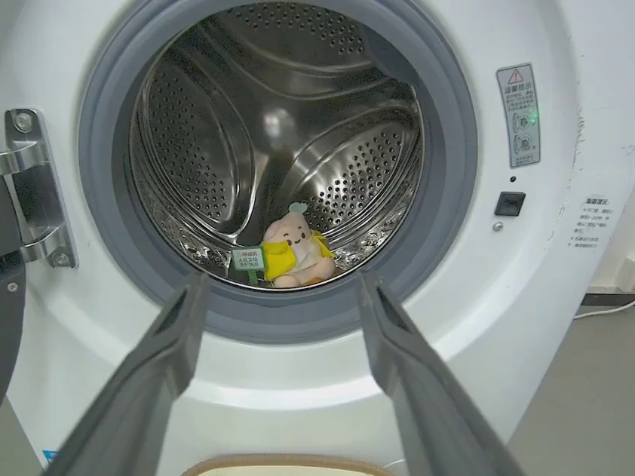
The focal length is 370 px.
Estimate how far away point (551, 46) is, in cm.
26.1
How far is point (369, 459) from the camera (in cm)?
47.5
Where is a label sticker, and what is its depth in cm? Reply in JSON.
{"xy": [516, 81], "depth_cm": 27.9}
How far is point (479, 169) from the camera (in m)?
0.316
